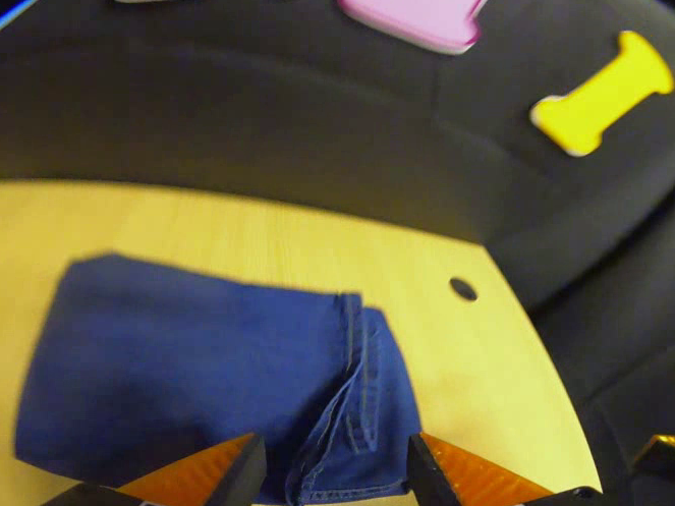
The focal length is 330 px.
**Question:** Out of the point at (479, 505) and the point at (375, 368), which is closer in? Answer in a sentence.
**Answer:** Of the point at (479, 505) and the point at (375, 368), nearest the camera position is the point at (479, 505).

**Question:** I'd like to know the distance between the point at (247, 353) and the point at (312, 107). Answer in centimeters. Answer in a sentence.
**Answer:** Between the point at (247, 353) and the point at (312, 107), the distance is 29.5 centimetres.

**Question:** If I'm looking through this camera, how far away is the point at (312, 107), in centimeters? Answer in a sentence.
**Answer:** The range from the camera to the point at (312, 107) is 32.5 centimetres.

